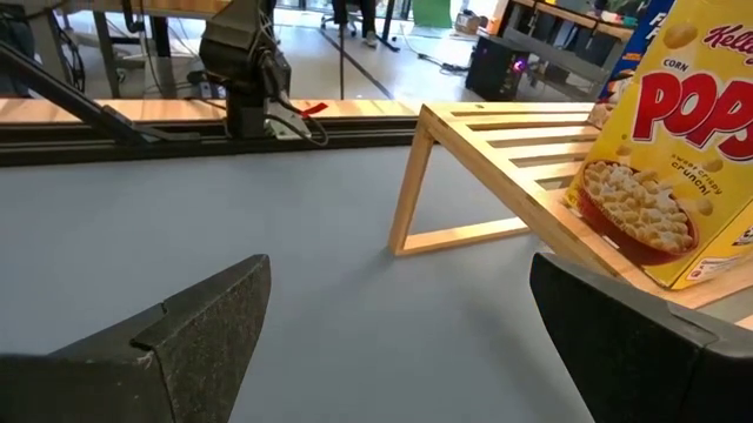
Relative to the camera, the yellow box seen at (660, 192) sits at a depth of 174 mm.
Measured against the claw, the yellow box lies right.
